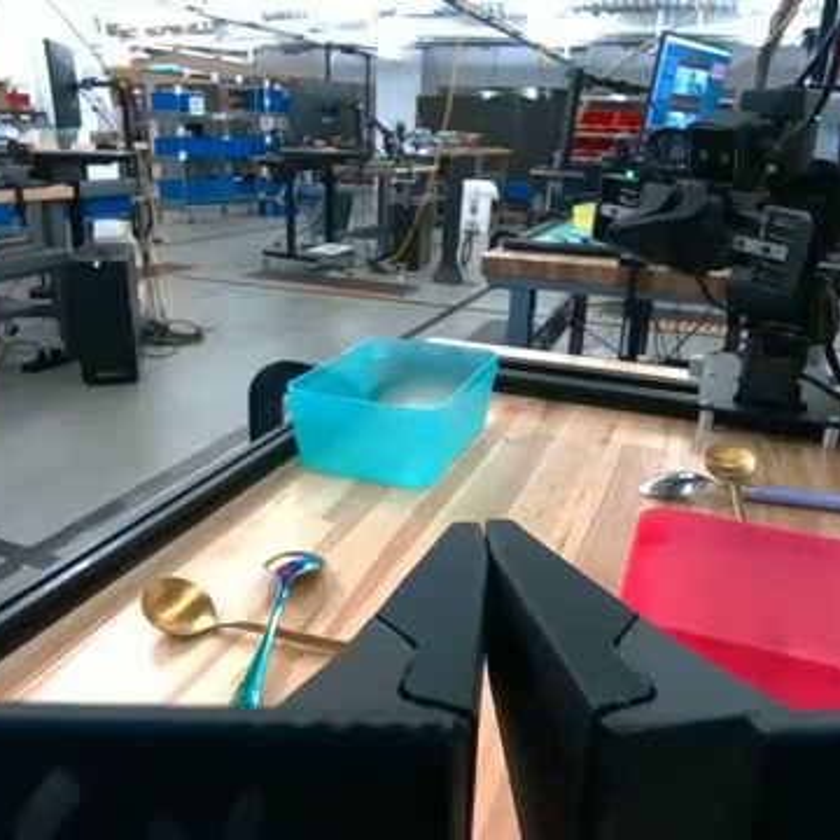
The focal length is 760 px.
> Need the left-right offset of the slim iridescent green spoon at (x=292, y=563) wrt the fingertips. (in cm) Leave out the unit. Use signs: + is left.
+8.5
> Along the direction of approach, how far does the slim iridescent green spoon at (x=292, y=563) lie ahead of the tips in cm? Leave out the unit.
28.9
